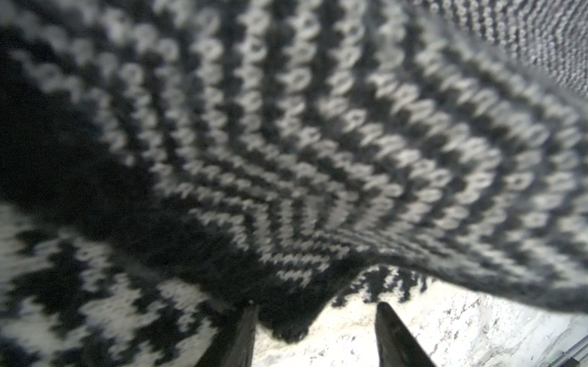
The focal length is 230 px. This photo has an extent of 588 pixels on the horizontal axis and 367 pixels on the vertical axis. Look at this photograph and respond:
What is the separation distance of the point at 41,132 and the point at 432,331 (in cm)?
22.2

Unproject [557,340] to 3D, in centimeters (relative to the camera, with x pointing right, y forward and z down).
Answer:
(37.7, 30.7, 21.1)

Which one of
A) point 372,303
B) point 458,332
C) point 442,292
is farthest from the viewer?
point 458,332

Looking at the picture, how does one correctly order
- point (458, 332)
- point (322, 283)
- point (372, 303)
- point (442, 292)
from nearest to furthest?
1. point (322, 283)
2. point (372, 303)
3. point (442, 292)
4. point (458, 332)

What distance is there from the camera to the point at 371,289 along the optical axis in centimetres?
12.7

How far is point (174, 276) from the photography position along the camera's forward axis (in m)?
0.084

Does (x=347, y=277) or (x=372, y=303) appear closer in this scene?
(x=347, y=277)

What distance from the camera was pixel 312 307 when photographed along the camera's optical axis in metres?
0.105

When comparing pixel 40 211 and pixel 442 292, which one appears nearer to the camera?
pixel 40 211

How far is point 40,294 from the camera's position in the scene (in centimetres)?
7.1

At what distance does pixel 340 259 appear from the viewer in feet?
0.336

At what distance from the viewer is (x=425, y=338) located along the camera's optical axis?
162mm

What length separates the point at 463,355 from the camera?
19.4 cm

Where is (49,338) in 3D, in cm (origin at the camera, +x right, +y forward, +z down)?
(-7.1, 7.4, 4.2)

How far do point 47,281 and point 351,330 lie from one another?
5.02 inches

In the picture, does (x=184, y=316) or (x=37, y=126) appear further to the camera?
(x=184, y=316)

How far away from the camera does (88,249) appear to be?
0.074 meters

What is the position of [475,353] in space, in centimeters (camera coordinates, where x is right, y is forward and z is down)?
(16.6, 20.3, 14.6)

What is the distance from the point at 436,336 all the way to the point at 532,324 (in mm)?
191

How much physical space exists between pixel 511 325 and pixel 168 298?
1.039 feet

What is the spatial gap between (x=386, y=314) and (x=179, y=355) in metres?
0.077

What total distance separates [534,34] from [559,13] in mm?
22

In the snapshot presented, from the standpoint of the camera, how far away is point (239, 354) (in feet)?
0.244
